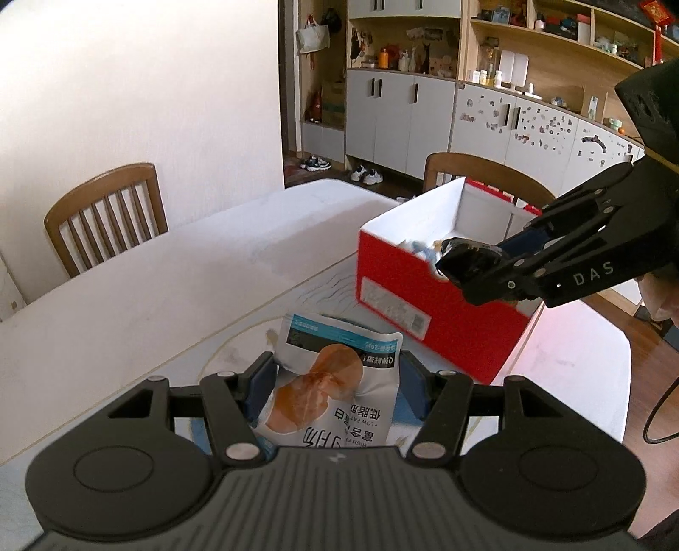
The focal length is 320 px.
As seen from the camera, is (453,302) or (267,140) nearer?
(453,302)

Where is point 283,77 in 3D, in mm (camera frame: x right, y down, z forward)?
(-462, -2008, 2621)

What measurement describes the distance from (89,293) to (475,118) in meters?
2.152

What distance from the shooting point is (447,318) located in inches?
13.25

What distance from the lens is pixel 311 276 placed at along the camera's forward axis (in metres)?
0.483

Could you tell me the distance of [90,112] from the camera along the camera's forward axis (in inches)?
28.34

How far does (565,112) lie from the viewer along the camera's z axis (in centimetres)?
129.2

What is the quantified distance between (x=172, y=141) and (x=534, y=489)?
1.273 m

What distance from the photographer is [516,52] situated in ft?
4.845

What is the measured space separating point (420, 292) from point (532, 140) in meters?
1.848

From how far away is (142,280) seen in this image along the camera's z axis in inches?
18.62

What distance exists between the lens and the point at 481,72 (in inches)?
64.74

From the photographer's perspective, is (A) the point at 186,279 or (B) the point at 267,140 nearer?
(A) the point at 186,279

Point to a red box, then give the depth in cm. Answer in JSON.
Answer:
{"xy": [428, 292], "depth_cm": 33.9}

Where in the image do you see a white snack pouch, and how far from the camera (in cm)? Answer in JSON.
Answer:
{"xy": [335, 390], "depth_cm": 13.2}

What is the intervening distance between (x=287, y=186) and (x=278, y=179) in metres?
1.154

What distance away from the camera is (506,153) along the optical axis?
1.694 meters

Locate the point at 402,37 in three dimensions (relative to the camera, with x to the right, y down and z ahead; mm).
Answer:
(570, -2012, 1988)

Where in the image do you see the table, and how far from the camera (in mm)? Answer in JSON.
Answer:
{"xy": [178, 271], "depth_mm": 490}

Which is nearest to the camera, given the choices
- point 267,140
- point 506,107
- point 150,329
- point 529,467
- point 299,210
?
point 529,467
